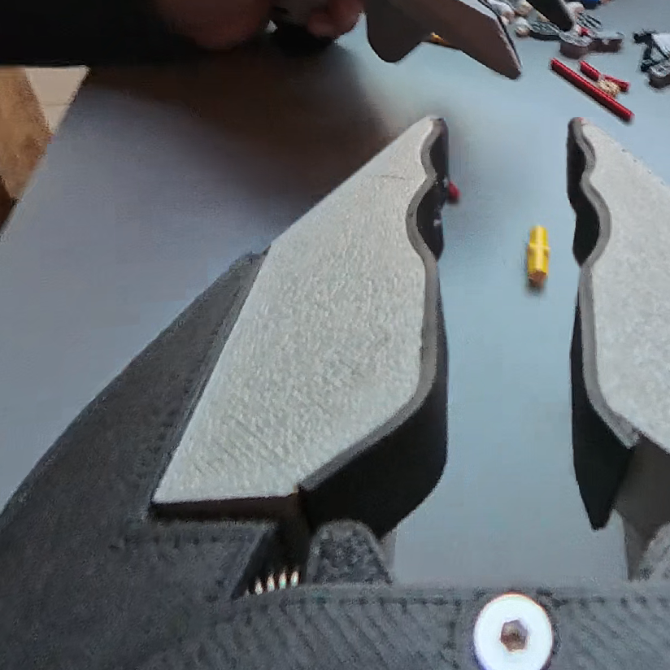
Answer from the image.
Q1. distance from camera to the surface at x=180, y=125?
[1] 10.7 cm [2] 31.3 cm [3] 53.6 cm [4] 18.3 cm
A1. [2] 31.3 cm

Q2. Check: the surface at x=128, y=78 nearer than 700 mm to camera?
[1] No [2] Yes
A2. [2] Yes

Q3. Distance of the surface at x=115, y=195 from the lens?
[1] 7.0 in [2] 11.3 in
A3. [2] 11.3 in

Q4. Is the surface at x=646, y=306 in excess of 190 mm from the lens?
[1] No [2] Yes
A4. [1] No

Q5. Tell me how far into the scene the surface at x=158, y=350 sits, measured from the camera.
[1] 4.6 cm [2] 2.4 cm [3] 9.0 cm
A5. [3] 9.0 cm

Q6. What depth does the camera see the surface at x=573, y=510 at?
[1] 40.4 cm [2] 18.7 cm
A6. [2] 18.7 cm

